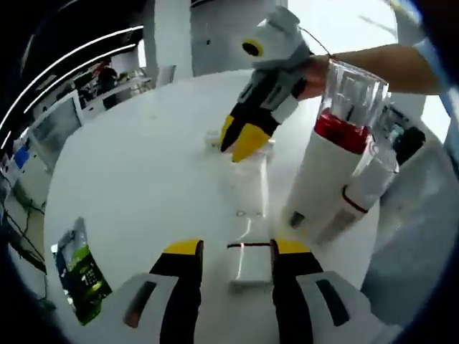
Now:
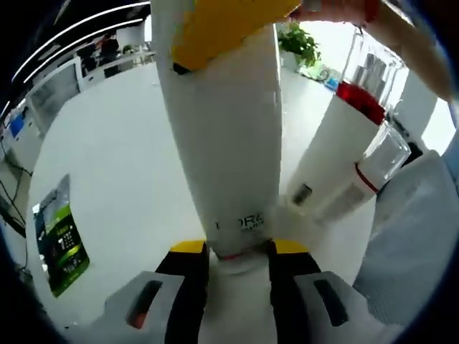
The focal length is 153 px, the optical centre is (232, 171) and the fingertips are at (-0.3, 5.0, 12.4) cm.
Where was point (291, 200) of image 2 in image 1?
[286, 223]
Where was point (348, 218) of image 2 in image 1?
[344, 237]
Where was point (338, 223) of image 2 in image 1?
[334, 242]
